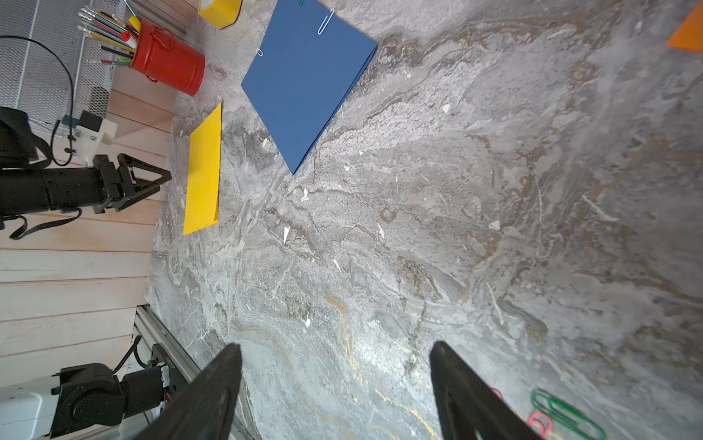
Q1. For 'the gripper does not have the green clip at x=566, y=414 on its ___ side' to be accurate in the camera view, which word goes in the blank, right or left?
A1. left

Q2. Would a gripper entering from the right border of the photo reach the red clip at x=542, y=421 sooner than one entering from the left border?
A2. yes

